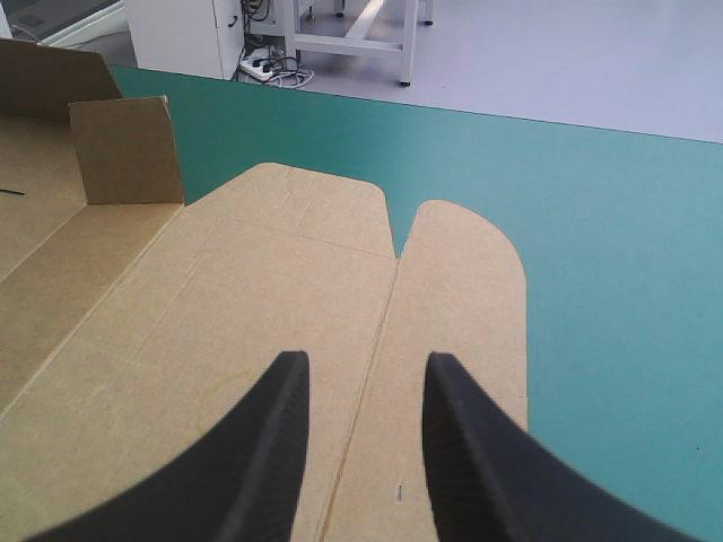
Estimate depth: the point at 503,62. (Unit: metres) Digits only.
3.01
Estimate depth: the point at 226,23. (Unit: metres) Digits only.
2.80
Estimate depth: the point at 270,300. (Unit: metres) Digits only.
0.34
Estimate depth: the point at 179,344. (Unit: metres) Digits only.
0.31
